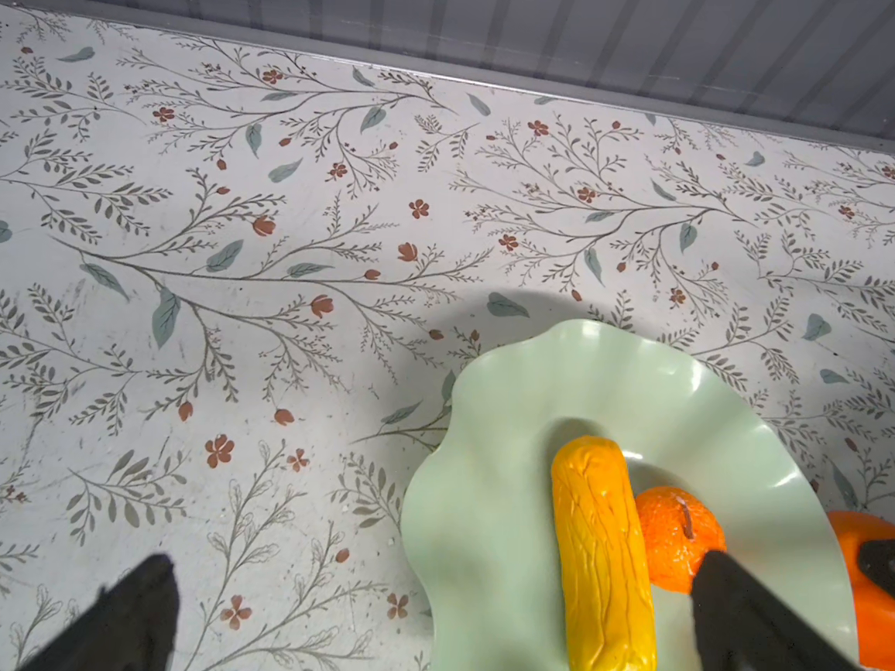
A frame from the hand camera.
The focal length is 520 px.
To line the long yellow fruit @ <600, 540> up with the gripper, the robot's other arm would have to move it in this image to the left.
With the camera unmoved, the horizontal direction the small orange @ <683, 530> must move in to be centred is left.
